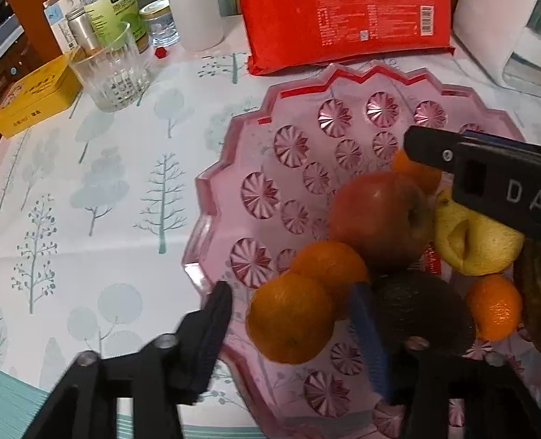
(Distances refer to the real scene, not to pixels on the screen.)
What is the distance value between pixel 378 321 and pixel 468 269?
0.110 meters

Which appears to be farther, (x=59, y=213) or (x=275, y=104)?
(x=59, y=213)

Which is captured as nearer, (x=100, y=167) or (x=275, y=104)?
(x=275, y=104)

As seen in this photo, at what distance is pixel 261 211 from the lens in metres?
0.171

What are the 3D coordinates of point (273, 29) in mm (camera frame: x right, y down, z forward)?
(1, -184, 228)

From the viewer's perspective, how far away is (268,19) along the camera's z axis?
220mm

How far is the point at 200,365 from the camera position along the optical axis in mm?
70

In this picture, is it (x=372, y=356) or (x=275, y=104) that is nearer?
(x=372, y=356)

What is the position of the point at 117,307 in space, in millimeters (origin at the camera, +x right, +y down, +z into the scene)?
(-123, 70, 192)

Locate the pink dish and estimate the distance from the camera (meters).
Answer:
(216, 187), 0.151 meters

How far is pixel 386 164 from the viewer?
211 mm

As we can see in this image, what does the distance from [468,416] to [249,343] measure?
99 millimetres

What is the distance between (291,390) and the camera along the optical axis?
115 mm

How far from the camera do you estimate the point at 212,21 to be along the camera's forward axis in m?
0.292

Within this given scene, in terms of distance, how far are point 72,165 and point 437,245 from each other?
0.360 meters

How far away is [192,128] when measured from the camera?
0.849 ft

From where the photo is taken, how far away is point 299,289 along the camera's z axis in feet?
0.347

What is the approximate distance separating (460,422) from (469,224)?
0.396 feet
